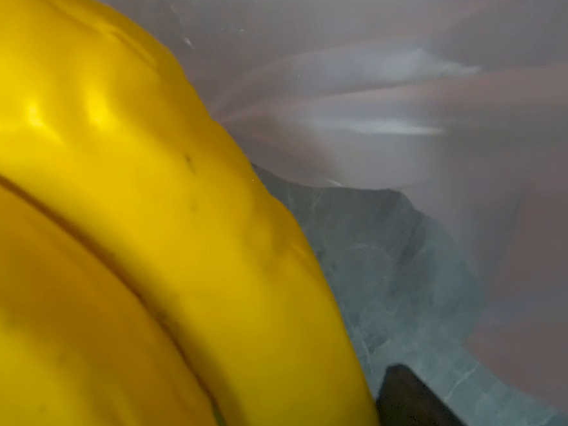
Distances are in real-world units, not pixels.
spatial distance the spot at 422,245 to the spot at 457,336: 5cm
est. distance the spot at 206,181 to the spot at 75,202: 2cm
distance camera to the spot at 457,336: 23cm
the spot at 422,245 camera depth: 21cm
